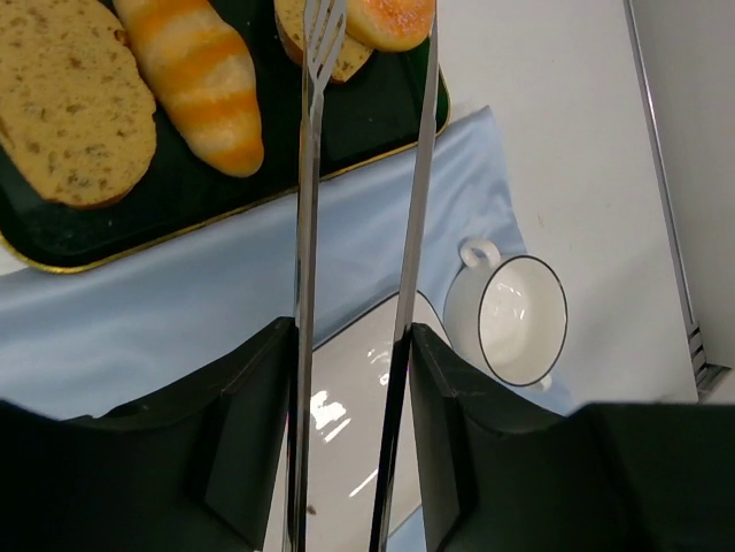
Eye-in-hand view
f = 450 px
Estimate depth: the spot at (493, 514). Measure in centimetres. 5.9 cm
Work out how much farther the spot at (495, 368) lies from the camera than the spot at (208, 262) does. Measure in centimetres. 11.7 cm
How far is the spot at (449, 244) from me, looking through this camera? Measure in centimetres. 37.8 cm
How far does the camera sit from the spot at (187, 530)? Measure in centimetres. 7.0 cm
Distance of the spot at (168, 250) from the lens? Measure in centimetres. 25.3 cm
